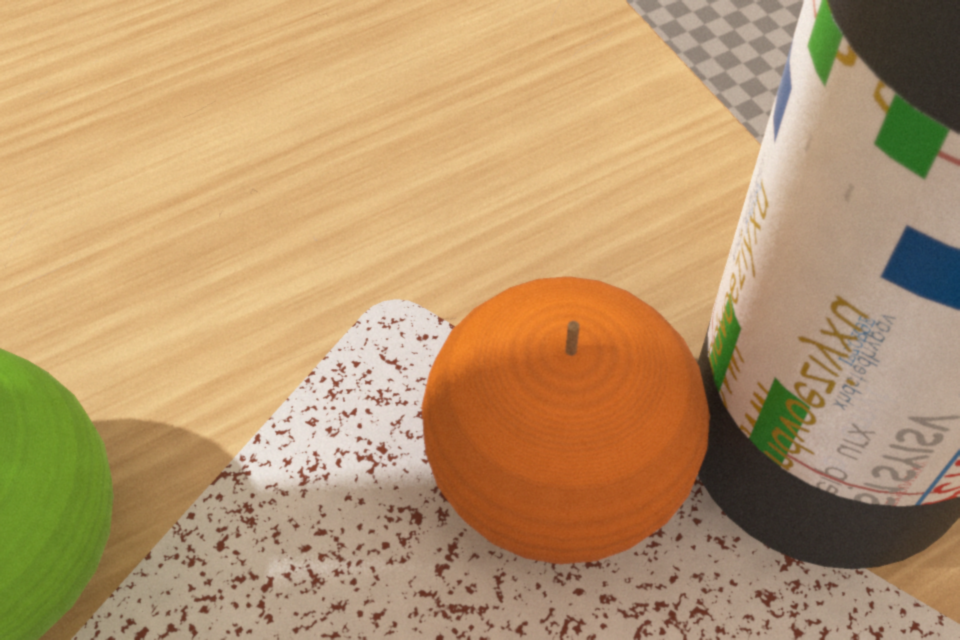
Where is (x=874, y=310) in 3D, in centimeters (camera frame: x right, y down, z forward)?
(6.8, -0.2, 19.0)

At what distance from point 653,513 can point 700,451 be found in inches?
0.73

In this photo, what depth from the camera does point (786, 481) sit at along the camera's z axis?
24.9 cm

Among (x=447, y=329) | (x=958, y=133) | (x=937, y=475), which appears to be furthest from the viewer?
(x=447, y=329)

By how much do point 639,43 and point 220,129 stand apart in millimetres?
144

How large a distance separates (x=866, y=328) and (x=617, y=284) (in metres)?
0.131

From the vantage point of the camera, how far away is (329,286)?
1.062 feet

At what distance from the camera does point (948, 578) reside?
0.273m

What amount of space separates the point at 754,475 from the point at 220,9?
0.250 metres

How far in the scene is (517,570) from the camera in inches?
10.86

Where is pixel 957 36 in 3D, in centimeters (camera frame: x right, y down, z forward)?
(6.2, -3.7, 14.4)

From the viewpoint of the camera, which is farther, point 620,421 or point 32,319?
point 32,319

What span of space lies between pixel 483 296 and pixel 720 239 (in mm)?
74

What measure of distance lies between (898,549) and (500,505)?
0.102 m

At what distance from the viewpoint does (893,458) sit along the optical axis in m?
0.223

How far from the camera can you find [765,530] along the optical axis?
27.3 centimetres

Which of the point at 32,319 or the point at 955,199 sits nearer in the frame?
the point at 955,199

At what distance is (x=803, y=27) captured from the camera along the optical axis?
0.181m

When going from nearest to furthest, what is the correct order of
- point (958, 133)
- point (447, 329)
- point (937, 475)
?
point (958, 133) < point (937, 475) < point (447, 329)

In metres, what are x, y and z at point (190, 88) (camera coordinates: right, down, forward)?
(-0.097, -0.077, 0.368)

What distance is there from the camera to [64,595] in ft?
0.791

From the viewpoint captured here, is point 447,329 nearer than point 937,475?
No

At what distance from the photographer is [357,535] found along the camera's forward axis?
0.281 meters
